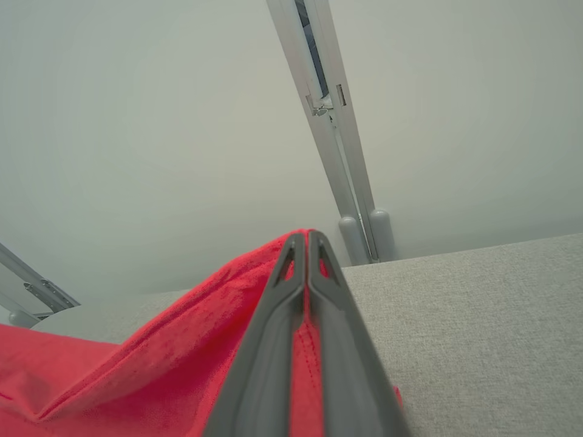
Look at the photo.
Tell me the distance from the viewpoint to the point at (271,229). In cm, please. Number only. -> 68.1
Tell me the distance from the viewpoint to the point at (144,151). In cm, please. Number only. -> 59.7
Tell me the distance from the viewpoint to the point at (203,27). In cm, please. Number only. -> 44.9
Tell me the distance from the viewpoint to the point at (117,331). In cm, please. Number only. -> 41.8
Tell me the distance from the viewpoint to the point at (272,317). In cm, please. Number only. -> 7.0
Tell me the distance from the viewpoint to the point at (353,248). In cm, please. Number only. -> 68.2
